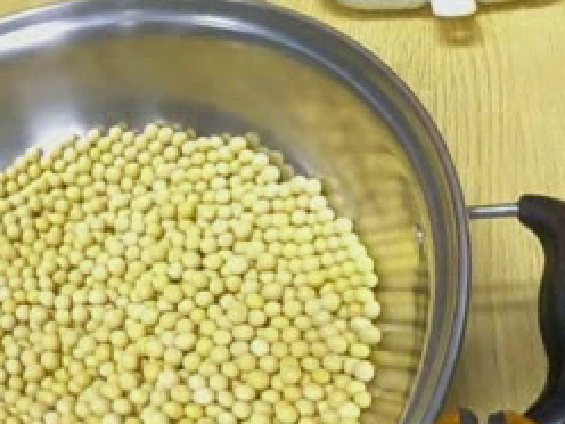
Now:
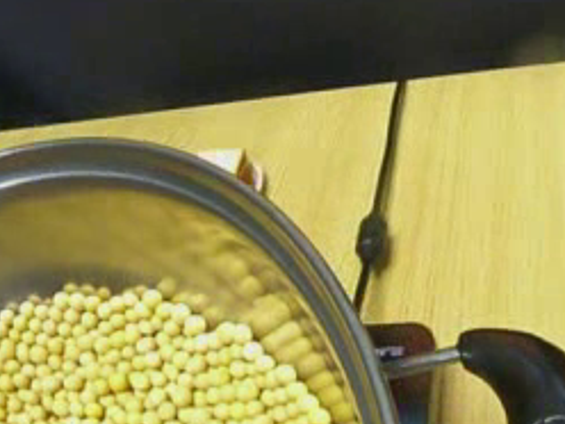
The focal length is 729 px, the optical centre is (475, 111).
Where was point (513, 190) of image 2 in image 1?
out of view
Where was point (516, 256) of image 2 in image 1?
[34, 3]
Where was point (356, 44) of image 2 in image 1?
out of view
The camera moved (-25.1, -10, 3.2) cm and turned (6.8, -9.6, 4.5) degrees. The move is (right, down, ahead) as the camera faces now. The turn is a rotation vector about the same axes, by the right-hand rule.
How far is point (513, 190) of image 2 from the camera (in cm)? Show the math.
In image 1: out of view, so can't triangulate
Depth by eye ≈ 47.1 cm
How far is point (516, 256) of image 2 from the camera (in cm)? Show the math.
In image 1: (34, 3)
Lens distortion: too large to triangulate
Depth by eye ≈ 41.9 cm
